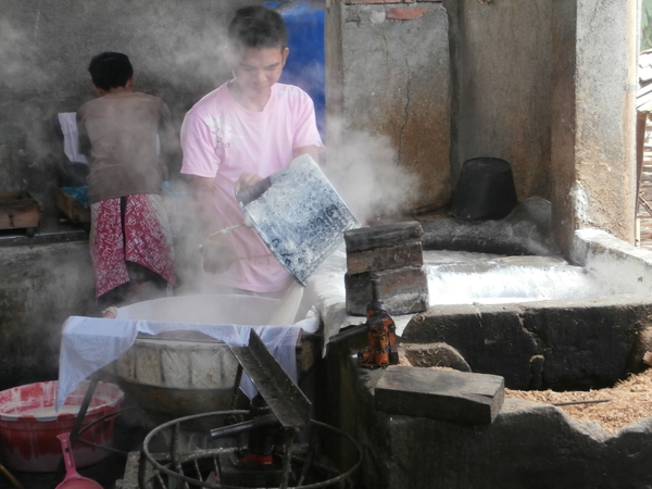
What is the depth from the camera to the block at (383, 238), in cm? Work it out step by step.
Opposite edges: (345, 242), (422, 229)
True span across the view ≈ 21.4 cm
Span in pixels = √((422 − 345)² + (242 − 229)²) = 78 px
Focal length ≈ 1280 px
Distance = focal length × true span ÷ span in pixels = 1280 × 21.4 ÷ 78 = 351.2 cm
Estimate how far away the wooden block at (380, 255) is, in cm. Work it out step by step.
Opposite edges: (346, 261), (422, 251)
True span across the view ≈ 20.8 cm
Span in pixels = √((422 − 346)² + (261 − 251)²) = 77 px
Distance = focal length × true span ÷ span in pixels = 1280 × 20.8 ÷ 77 = 345.8 cm
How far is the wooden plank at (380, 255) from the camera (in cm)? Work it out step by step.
Opposite edges: (346, 261), (422, 251)
True span across the view ≈ 20.8 cm
Span in pixels = √((422 − 346)² + (261 − 251)²) = 77 px
Distance = focal length × true span ÷ span in pixels = 1280 × 20.8 ÷ 77 = 345.8 cm
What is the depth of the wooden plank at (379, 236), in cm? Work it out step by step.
Opposite edges: (345, 242), (422, 229)
True span across the view ≈ 21.4 cm
Span in pixels = √((422 − 345)² + (242 − 229)²) = 78 px
Distance = focal length × true span ÷ span in pixels = 1280 × 21.4 ÷ 78 = 351.2 cm
